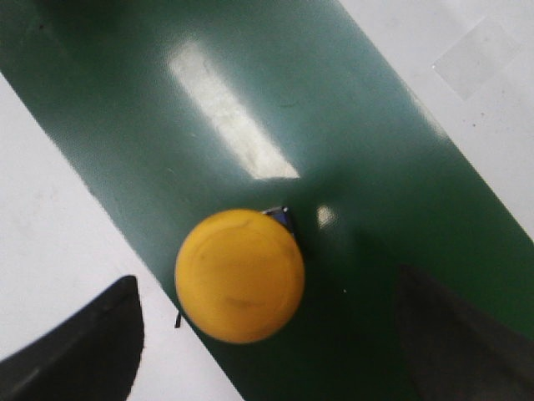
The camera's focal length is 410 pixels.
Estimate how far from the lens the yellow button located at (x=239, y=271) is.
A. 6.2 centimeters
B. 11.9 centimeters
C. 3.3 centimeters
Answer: B
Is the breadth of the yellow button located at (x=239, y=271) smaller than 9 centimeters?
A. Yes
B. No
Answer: A
